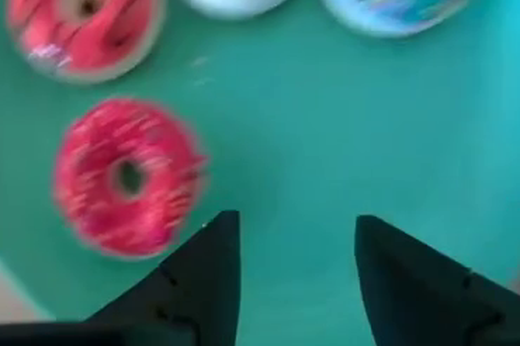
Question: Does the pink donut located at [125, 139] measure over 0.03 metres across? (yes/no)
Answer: Yes.

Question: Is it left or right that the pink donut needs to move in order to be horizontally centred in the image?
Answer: right

